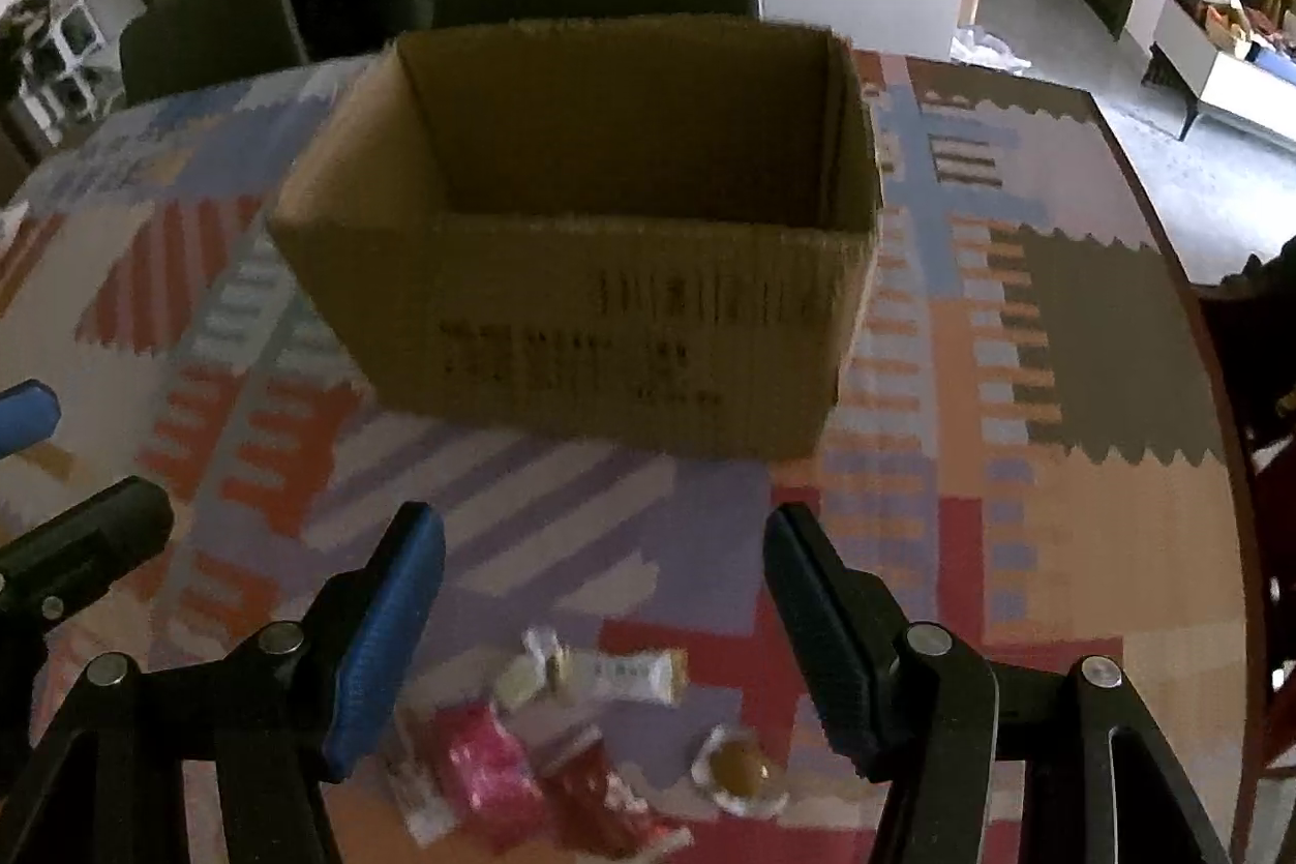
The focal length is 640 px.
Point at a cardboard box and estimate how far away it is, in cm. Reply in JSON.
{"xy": [595, 292], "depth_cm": 21.8}
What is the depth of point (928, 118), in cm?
43.8
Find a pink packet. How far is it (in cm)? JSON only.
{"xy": [486, 773], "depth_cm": 20.4}
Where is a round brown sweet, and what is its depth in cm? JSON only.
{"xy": [736, 770], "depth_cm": 21.4}
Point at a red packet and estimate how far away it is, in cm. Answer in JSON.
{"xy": [595, 783], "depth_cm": 21.3}
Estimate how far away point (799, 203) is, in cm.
34.0
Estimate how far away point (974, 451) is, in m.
0.286
